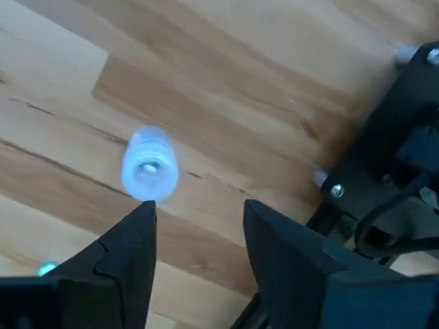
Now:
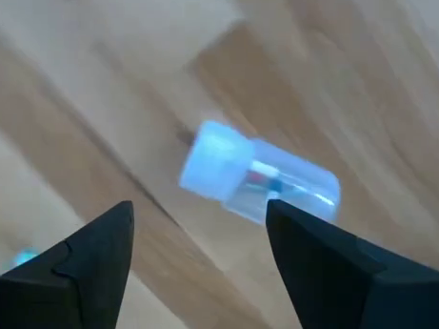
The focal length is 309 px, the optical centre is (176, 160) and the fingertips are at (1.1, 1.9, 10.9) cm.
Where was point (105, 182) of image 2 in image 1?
[81, 192]
